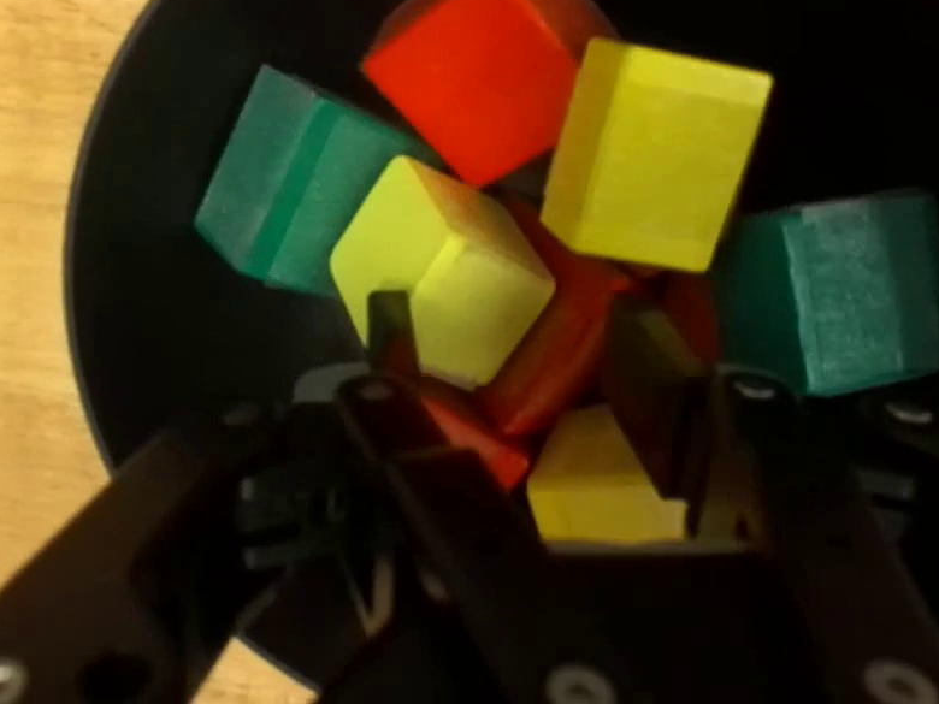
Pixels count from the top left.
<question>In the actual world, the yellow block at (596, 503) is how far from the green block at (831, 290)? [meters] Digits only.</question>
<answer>0.057</answer>
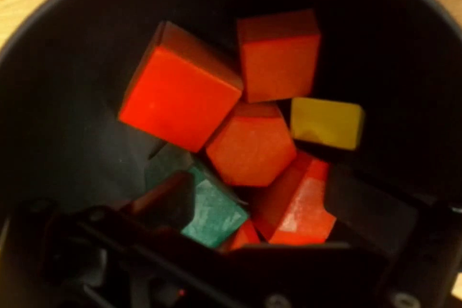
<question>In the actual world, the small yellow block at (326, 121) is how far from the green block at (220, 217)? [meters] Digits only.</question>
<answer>0.064</answer>
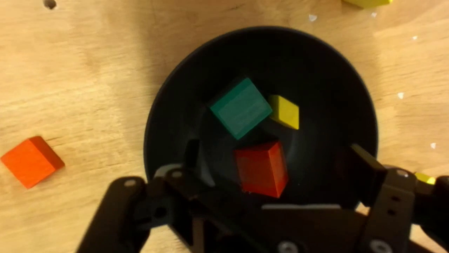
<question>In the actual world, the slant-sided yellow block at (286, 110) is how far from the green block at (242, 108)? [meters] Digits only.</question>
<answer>0.040</answer>
